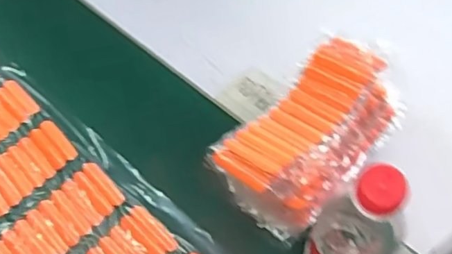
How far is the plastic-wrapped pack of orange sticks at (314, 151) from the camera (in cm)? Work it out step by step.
Opposite edges: (237, 205), (386, 63)
Real size ≈ 20.3 cm
Size in pixels = √((386 - 237)² + (205 - 63)²) = 206 px
Focal length ≈ 530 px
Distance = focal length · real size / size in pixels = 530 · 20.3 / 206 = 52.2 cm
